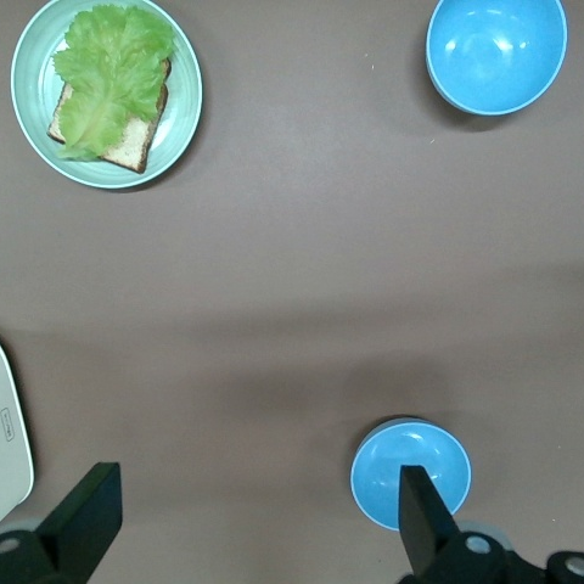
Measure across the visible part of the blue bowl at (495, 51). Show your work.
Actual size ≈ 12.7 cm
Opposite edges: (427, 57), (563, 57)
Apparent size = 563 − 427 = 136 px
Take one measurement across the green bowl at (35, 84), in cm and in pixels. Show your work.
Actual size ≈ 19.7 cm
Opposite edges: (12, 94), (201, 94)
Apparent size = 201 − 12 = 189 px
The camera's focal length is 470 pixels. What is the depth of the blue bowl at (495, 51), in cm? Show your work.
Distance from the camera = focal length × actual size / apparent size = 470 × 12.7 / 136 = 43.9 cm
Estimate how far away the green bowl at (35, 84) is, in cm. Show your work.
Distance from the camera = focal length × actual size / apparent size = 470 × 19.7 / 189 = 49.0 cm
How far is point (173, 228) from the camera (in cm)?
52.8
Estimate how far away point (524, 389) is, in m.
0.555
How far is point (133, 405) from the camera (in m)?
0.565
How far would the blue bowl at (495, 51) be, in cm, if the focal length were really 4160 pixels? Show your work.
Distance from the camera = focal length × actual size / apparent size = 4160 × 12.7 / 136 = 388.5 cm
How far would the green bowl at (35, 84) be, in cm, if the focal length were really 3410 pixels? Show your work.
Distance from the camera = focal length × actual size / apparent size = 3410 × 19.7 / 189 = 355.4 cm
